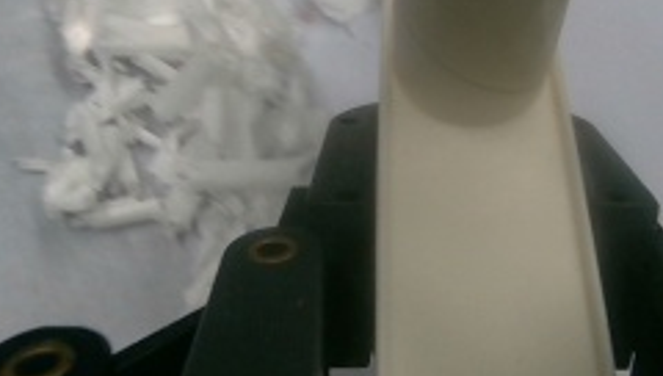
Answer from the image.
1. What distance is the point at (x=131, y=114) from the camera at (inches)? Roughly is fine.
Close to 8 inches.
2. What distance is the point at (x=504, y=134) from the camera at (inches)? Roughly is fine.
Close to 3 inches.
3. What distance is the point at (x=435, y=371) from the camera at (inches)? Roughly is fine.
Close to 3 inches.
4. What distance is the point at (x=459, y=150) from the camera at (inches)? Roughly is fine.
Close to 3 inches.
